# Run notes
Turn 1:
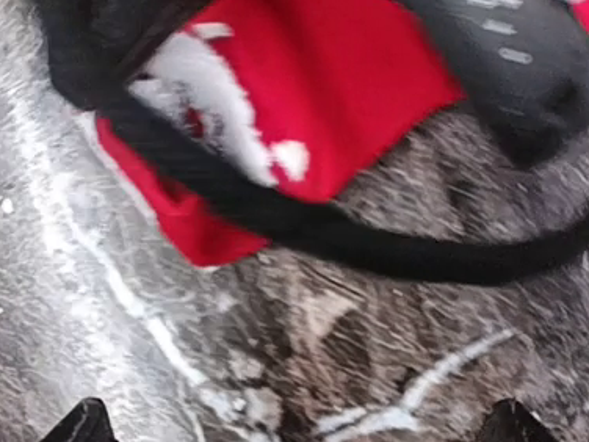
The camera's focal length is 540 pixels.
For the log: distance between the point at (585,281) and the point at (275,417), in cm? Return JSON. {"value_cm": 11.3}
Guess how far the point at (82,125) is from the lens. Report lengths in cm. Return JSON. {"value_cm": 16.3}
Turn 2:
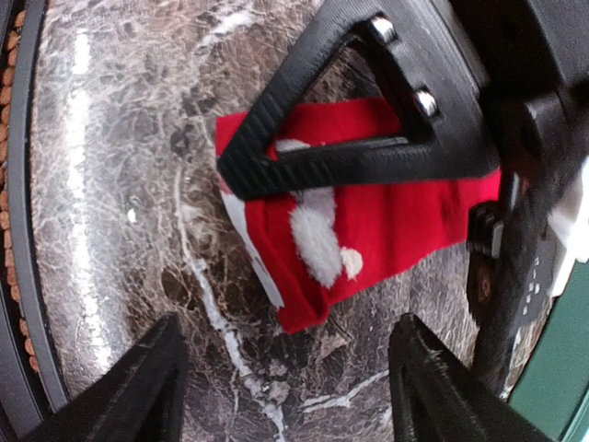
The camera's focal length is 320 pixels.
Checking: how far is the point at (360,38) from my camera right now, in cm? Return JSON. {"value_cm": 7.5}
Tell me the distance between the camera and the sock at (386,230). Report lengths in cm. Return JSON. {"value_cm": 13.5}
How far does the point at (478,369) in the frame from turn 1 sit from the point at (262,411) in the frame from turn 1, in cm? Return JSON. {"value_cm": 6.9}
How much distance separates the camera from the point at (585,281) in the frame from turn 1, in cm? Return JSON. {"value_cm": 16.5}
